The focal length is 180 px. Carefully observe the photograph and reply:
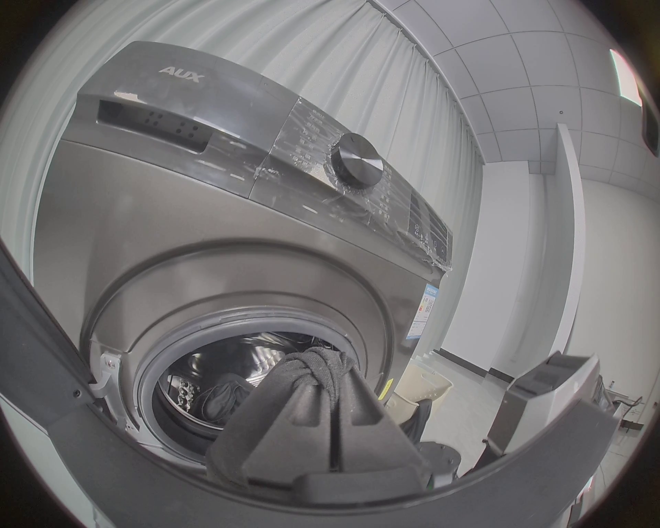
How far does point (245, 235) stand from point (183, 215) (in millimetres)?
52

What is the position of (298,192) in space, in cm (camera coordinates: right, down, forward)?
(-2.7, -6.1, 14.7)

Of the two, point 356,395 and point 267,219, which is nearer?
point 356,395

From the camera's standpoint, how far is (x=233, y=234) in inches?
5.11

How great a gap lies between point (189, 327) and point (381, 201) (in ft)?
0.77

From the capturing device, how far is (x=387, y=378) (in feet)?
0.99

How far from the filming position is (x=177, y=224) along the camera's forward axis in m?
0.11

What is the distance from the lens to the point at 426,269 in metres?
0.28

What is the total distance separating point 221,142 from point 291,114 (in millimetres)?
69

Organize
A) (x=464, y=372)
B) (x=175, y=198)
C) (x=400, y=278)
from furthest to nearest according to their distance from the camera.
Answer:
(x=464, y=372)
(x=400, y=278)
(x=175, y=198)

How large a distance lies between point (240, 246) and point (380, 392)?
36.6cm

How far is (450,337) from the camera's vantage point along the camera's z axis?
6.247 feet

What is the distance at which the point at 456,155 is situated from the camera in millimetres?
1353

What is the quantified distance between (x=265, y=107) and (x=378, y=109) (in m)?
1.11

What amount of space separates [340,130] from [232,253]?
6.50 inches

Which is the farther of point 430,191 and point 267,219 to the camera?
point 430,191

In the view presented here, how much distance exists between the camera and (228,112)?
100 mm

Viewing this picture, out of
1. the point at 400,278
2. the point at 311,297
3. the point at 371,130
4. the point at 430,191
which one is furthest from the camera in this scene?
the point at 430,191

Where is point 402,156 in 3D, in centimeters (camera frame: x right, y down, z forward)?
(45.7, -67.0, 96.8)

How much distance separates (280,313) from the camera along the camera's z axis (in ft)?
0.56

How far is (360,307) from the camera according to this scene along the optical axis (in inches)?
9.08

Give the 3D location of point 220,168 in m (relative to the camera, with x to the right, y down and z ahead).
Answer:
(-0.083, -0.072, 0.112)
